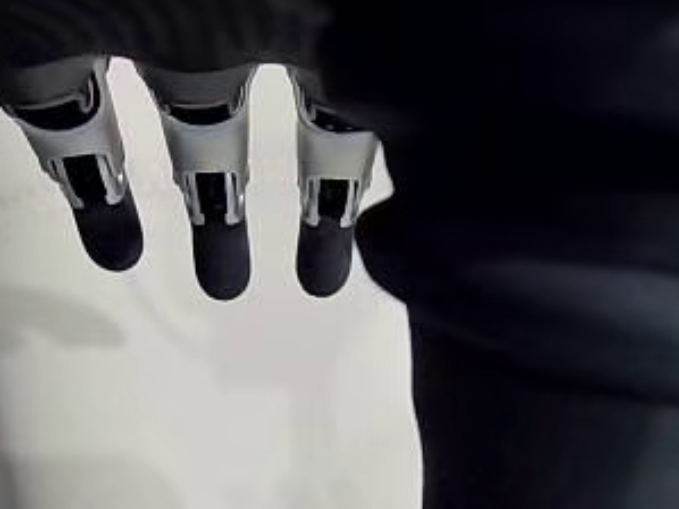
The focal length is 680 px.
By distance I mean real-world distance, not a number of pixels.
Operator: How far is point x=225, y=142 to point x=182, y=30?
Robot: 6.6 cm
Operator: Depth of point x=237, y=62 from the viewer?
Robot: 9.3 cm
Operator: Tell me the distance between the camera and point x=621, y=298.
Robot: 5.5 cm
